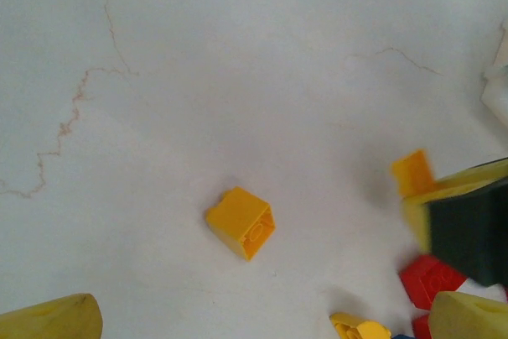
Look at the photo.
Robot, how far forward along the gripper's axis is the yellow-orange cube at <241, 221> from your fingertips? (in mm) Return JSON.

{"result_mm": 104}

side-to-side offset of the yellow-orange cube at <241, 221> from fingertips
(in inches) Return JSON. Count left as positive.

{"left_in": 0.5}

